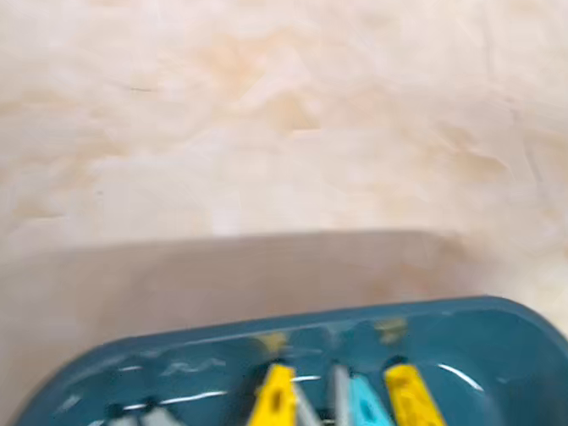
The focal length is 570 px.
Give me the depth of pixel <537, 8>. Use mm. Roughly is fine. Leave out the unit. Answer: 440
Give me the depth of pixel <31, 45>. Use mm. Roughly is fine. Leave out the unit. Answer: 309
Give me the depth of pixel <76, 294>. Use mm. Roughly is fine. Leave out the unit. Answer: 272
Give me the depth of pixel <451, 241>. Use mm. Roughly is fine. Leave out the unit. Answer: 343
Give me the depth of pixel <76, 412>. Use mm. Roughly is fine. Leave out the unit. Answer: 234
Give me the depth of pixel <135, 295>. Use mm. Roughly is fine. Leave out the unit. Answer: 279
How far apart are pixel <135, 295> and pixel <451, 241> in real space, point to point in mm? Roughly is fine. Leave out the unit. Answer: 185
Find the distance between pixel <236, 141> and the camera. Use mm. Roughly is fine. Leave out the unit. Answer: 325
